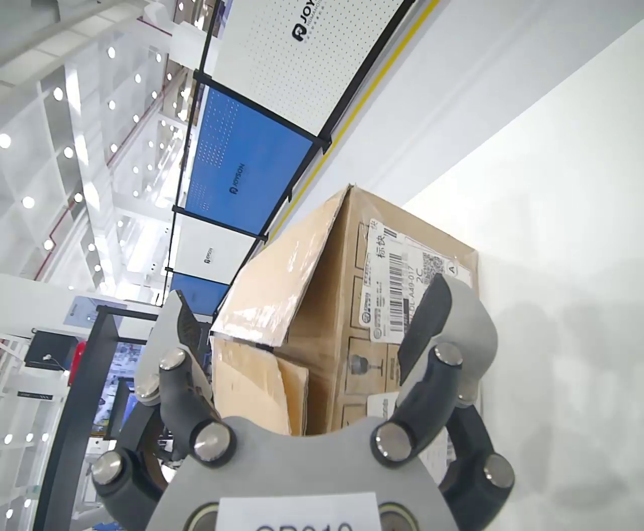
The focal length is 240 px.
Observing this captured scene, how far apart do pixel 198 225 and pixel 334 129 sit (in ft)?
6.142

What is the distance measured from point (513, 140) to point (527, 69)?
3.267 feet

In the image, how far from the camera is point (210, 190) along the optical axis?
2.551m

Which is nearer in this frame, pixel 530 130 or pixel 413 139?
pixel 530 130

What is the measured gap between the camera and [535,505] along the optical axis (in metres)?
0.156

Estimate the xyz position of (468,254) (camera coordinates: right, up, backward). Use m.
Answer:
(0.150, 0.012, -0.232)

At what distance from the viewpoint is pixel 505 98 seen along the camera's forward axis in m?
0.841

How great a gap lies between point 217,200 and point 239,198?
0.245 metres

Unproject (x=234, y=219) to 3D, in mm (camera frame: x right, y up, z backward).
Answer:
(-947, 543, -2889)

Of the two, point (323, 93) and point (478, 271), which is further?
point (323, 93)

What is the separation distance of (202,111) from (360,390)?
8.054 ft

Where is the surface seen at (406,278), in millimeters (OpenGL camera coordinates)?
(68, -10, -180)

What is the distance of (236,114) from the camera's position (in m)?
1.989

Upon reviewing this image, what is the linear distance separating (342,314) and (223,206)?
2.865 metres

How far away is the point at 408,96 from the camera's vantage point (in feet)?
4.515

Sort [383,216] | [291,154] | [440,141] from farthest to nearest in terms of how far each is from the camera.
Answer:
[291,154] > [440,141] > [383,216]

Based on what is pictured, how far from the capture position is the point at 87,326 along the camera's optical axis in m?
2.787

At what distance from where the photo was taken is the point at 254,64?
172.0cm

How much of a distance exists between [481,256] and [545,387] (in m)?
0.120

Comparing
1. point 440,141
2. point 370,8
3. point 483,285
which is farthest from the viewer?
point 370,8

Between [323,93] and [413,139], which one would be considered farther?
[323,93]

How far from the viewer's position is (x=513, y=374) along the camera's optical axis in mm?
193

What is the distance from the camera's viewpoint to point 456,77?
3.548 feet
